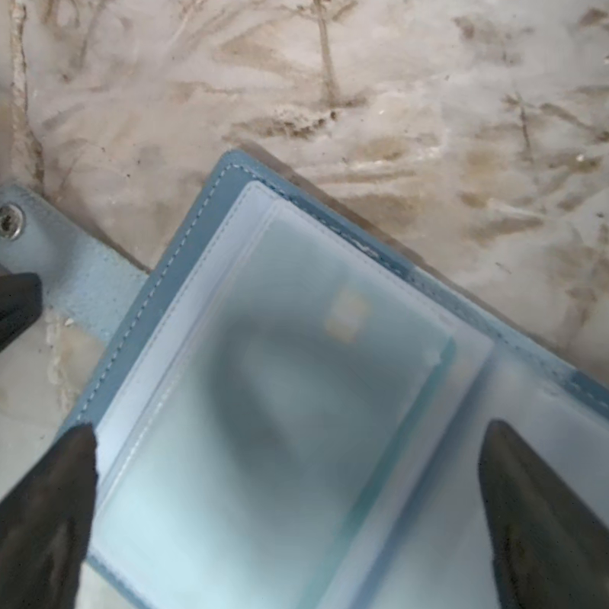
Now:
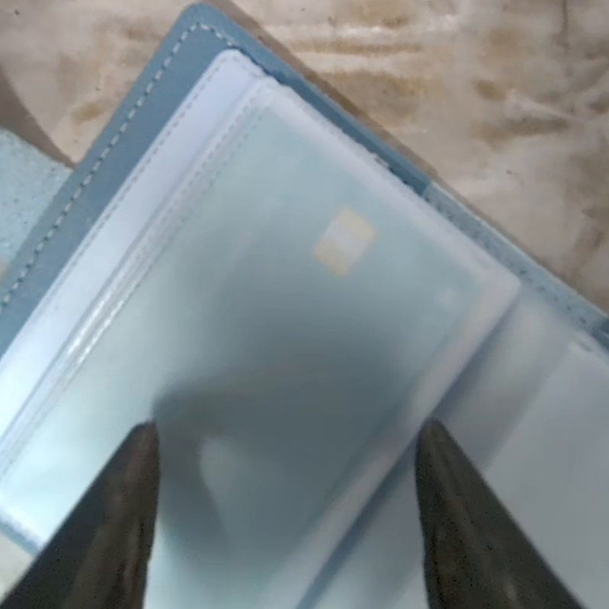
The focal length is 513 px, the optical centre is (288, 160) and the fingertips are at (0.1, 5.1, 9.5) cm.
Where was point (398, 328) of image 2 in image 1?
[396, 383]
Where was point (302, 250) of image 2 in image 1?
[315, 325]
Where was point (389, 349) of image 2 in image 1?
[390, 400]
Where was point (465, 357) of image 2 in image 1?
[455, 404]
